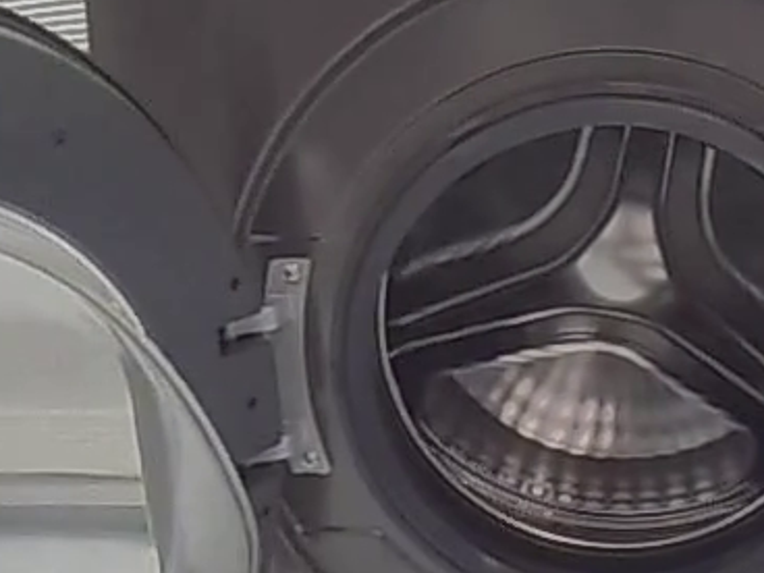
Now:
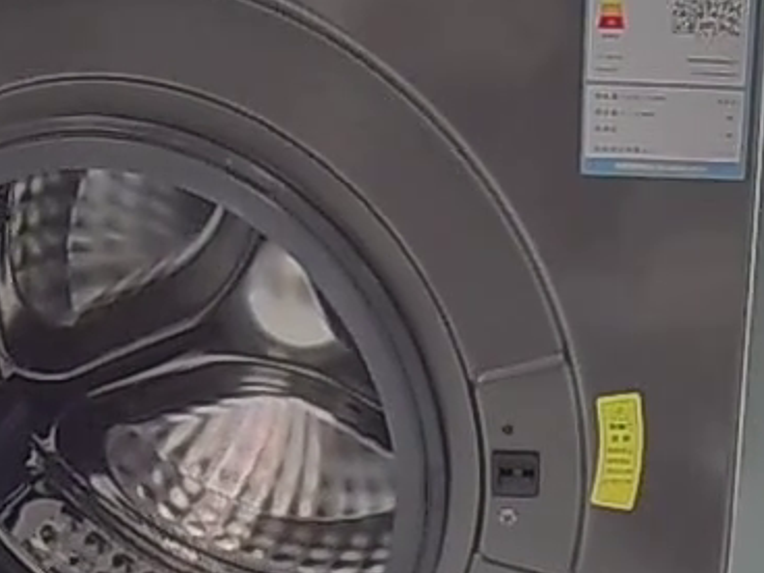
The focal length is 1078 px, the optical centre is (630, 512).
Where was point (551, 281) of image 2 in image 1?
out of view
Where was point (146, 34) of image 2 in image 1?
[699, 21]
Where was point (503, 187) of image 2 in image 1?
out of view
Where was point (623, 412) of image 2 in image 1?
out of view
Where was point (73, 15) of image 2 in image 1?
out of view
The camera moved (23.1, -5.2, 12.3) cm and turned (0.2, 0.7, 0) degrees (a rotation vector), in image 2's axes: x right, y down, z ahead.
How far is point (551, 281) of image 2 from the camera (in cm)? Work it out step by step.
Same point in image 1: out of view, so can't triangulate
Depth ≈ 44.6 cm
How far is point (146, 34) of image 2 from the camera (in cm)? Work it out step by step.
Same point in image 1: (699, 21)
Lens distortion: too large to triangulate
Depth ≈ 40.2 cm
